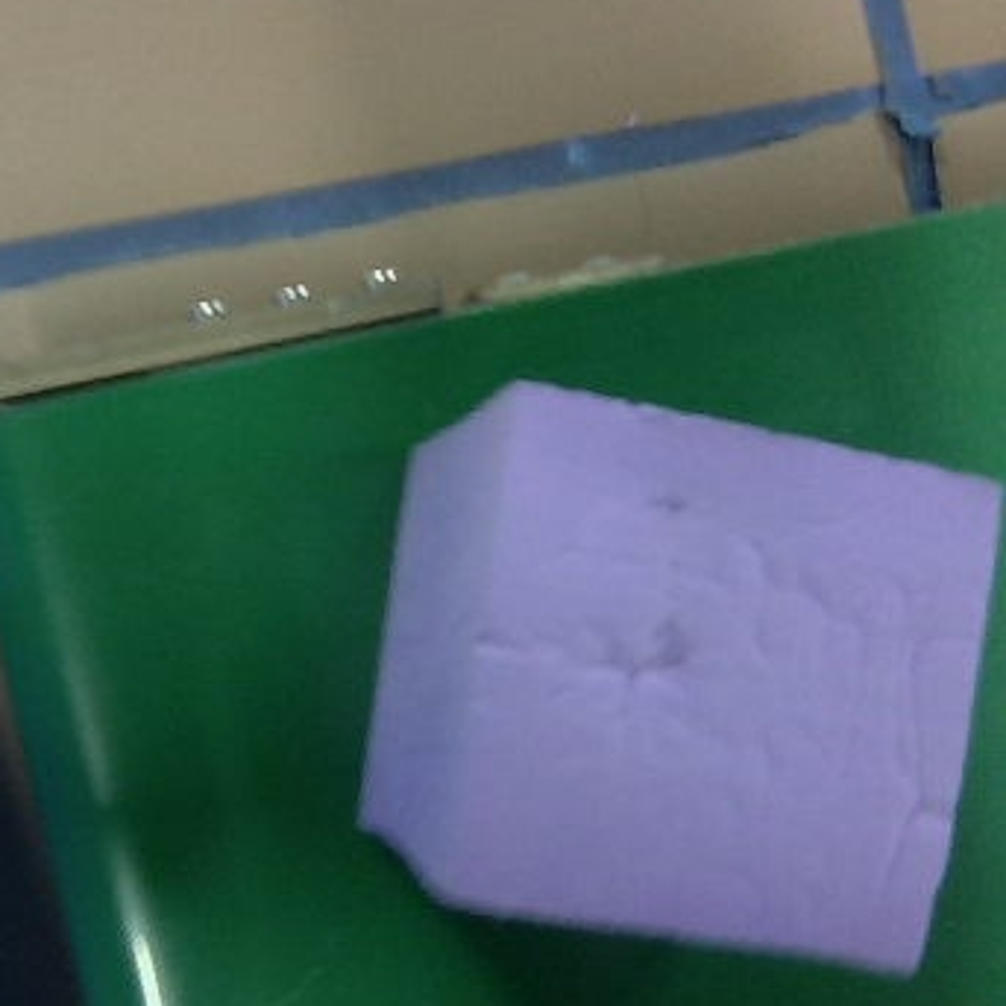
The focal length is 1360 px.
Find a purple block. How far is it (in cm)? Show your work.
Pixel: (687, 637)
Edge pixels: (384, 629), (970, 717)
Span in pixels = sqrt((970 - 384)**2 + (717 - 629)**2) = 593 px
True span ~ 8.1 cm
Depth = focal length * true span / span in pixels = 1360 * 8.1 / 593 = 18.6 cm
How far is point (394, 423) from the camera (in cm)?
21.1
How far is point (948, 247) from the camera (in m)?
0.223
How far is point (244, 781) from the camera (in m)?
0.206
